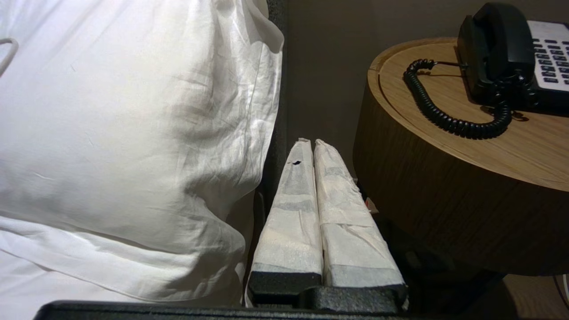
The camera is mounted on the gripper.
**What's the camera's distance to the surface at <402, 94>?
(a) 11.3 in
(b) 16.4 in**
b

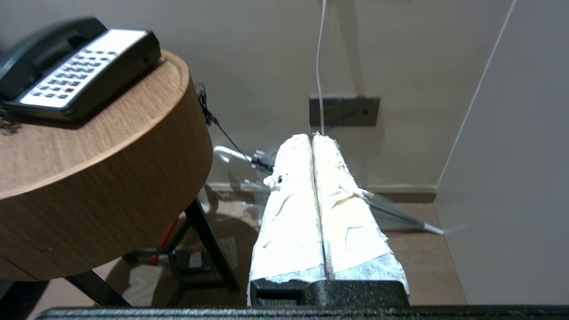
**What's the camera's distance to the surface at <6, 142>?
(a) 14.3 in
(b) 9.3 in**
a

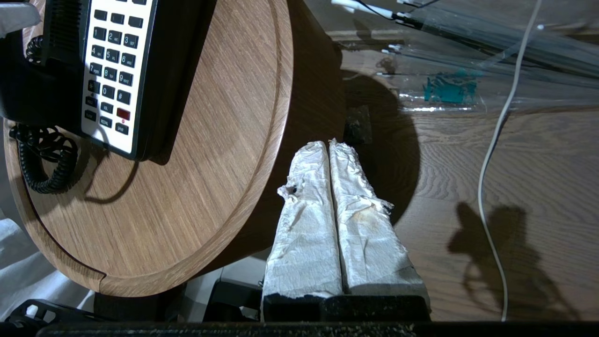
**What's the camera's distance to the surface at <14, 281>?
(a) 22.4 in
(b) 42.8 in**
a

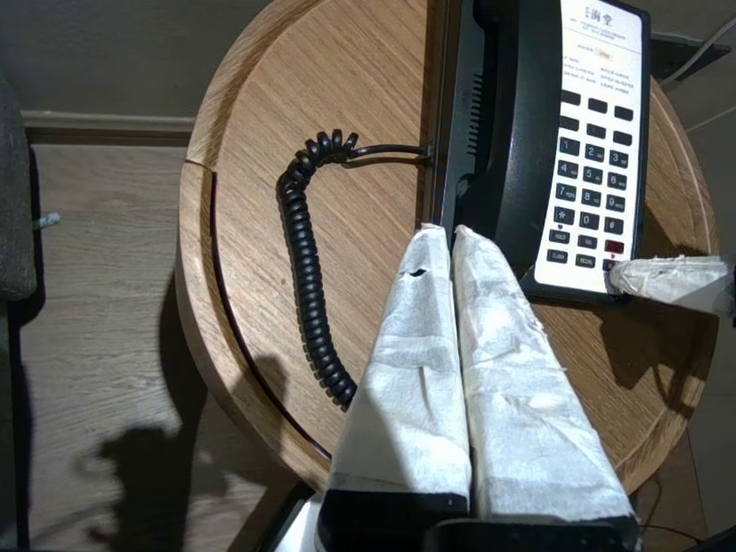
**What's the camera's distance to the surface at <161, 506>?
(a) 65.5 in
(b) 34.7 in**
b

